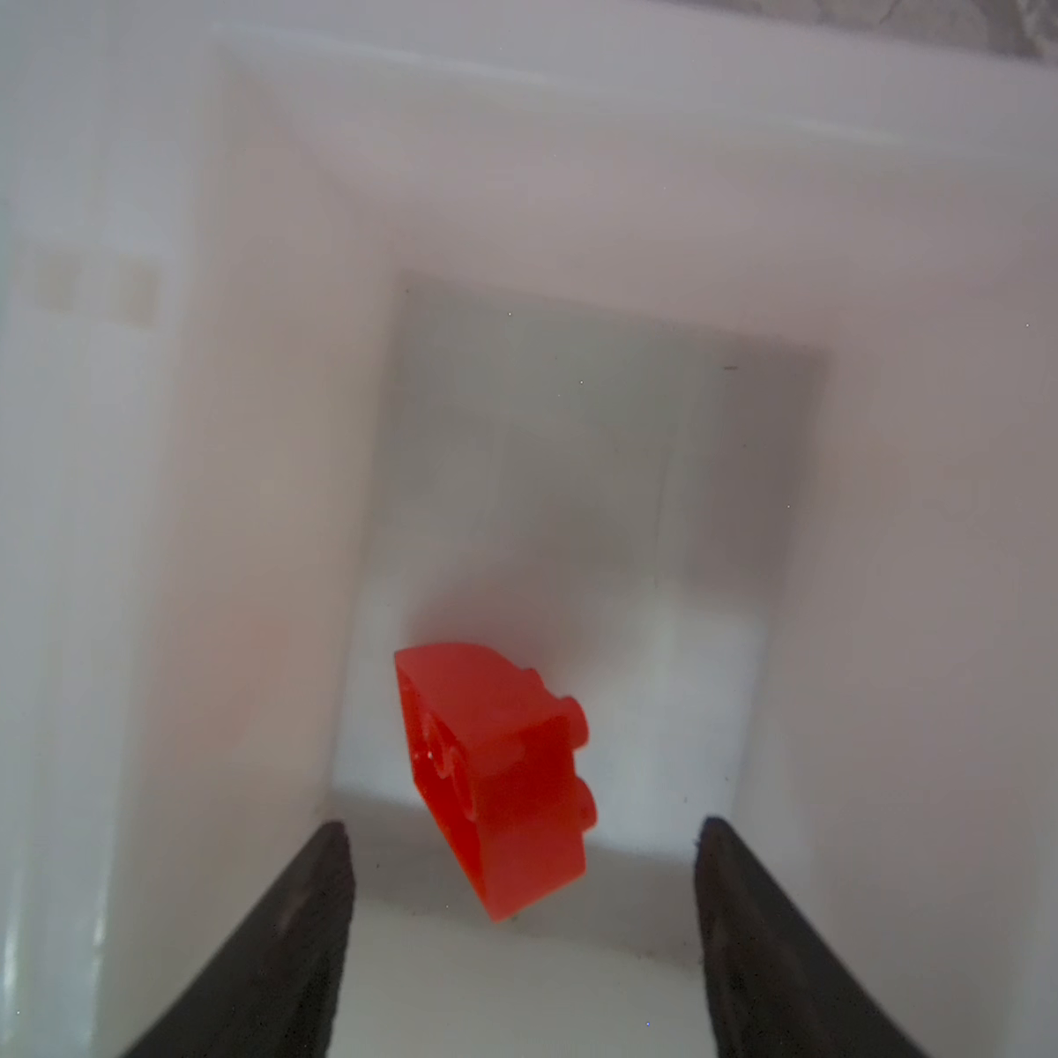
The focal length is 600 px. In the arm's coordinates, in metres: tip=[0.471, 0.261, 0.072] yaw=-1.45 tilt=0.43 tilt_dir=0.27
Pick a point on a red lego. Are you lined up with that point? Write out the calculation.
Red lego: at (493, 733)
Spot straight below the gripper: (515, 826)
Gap right in the picture ≈ -0.004 m
Gap up in the picture ≈ 0.016 m
Picture right, in the arm's axes = (cos(yaw), sin(yaw)) = (cos(-1.45), sin(-1.45)) = (0.121, -0.993)
Picture up, in the arm's axes = (-sin(yaw), cos(yaw)) = (0.993, 0.121)
Move = gap right × picture right + gap up × picture up = -0.004 × (0.121, -0.993) + 0.016 × (0.993, 0.121) = (0.015, 0.006) m
Goal = tip + move = (0.471, 0.261) + (0.015, 0.006) = (0.486, 0.267) m
Length of the move = √(0.015² + 0.006²) = 0.016 m
Lined up (within 0.02 m)? 0.016 < 0.02, so yes
